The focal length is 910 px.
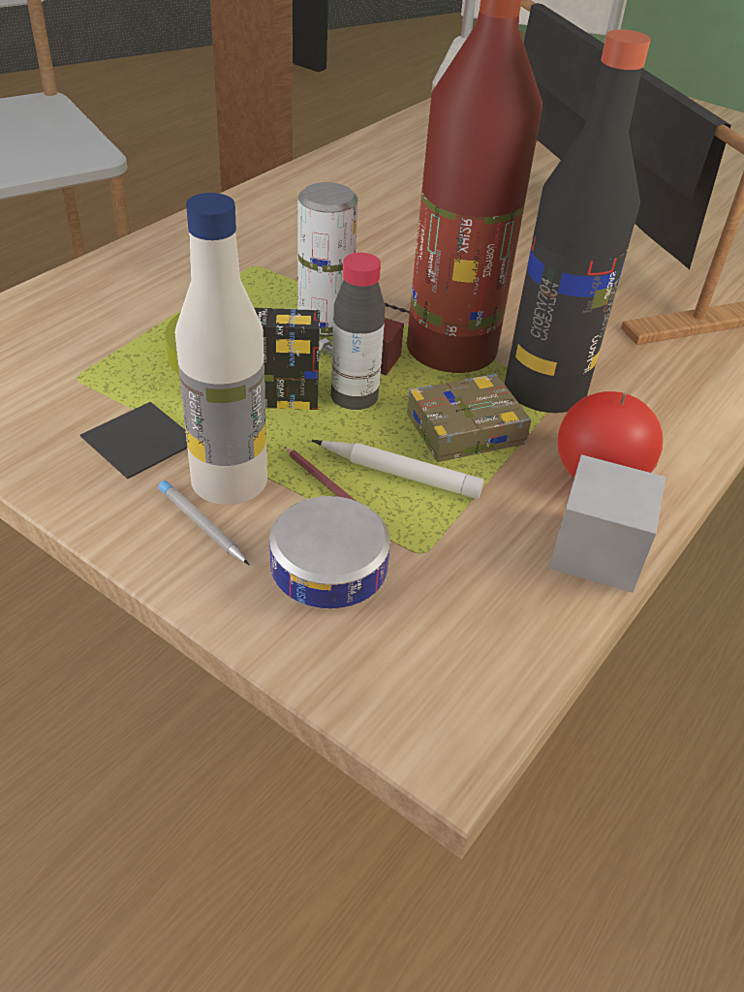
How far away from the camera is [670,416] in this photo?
2.670 ft

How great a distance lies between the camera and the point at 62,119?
6.242ft

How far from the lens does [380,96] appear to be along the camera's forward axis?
3.355 metres

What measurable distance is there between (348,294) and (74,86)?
3.033 metres

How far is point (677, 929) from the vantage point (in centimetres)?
121.6

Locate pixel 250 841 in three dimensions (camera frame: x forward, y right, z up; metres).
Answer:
(1.270, -0.171, -0.485)

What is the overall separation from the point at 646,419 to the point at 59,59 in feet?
11.150

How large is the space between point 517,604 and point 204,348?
0.919 feet

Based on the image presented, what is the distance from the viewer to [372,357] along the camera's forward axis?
2.492ft

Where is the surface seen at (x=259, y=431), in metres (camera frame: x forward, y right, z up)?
(0.668, -0.083, 0.048)

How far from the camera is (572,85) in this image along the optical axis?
1028mm

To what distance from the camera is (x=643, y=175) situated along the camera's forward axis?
0.974 m

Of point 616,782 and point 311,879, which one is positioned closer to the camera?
point 311,879

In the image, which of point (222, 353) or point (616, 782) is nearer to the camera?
point (222, 353)

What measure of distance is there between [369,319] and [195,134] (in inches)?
101.65

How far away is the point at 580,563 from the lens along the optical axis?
65.6 centimetres
